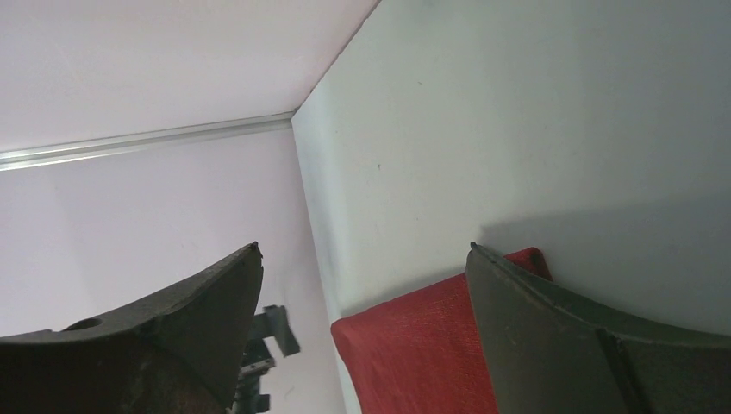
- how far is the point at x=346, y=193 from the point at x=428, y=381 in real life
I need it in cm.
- It comes to 18.8 cm.
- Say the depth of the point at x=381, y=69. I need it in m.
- It's about 0.213 m away.
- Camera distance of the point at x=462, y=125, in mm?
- The camera is 143 mm from the point at x=462, y=125.
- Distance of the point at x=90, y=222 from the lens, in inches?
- 27.8 in or so.
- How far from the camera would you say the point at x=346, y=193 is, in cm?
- Maybe 36.4 cm.
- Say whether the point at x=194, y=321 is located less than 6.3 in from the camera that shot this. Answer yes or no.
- Yes
